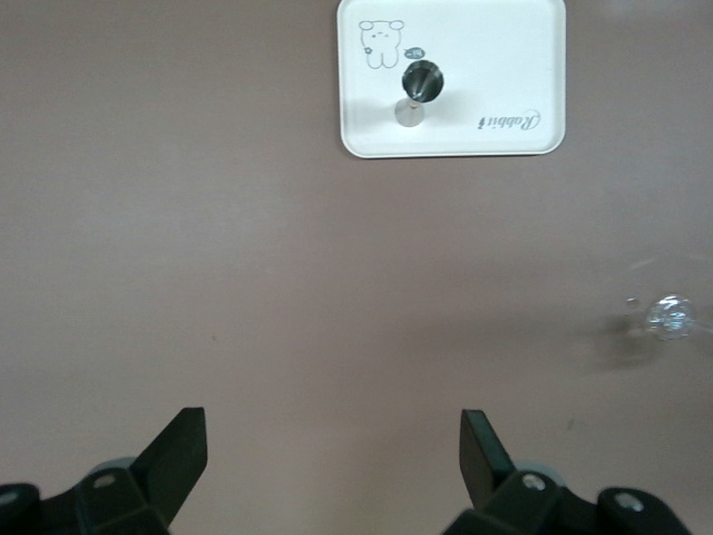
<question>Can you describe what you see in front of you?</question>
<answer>I see a plain greyish-brown surface with a white tray holding a small shiny dark object, a clear transparent item off to the right, and two black gripper fingers at the bottom.</answer>
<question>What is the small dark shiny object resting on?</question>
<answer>It is on a white tray with rounded corners.</answer>
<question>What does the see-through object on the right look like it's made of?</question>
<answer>Clear glass or plastic</answer>
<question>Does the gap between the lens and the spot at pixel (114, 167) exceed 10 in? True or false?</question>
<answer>true</answer>
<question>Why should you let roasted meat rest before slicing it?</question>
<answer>Resting helps the meat keep more of its juices when you cut it.</answer>
